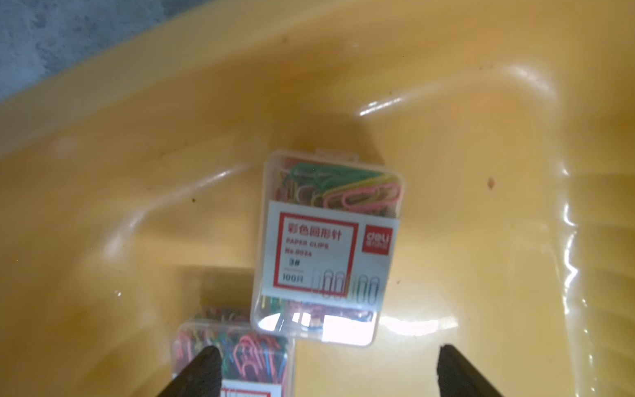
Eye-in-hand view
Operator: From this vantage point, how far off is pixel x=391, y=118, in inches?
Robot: That's 4.6 inches.
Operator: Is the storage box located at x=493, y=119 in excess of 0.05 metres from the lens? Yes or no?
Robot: yes
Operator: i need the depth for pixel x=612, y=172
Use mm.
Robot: Close to 104 millimetres.
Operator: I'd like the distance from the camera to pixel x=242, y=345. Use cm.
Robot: Estimated at 11.9 centimetres.
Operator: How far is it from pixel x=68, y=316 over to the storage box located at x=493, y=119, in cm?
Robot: Around 18.9 centimetres.
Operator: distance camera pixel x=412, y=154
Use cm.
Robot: 12.1 centimetres from the camera.
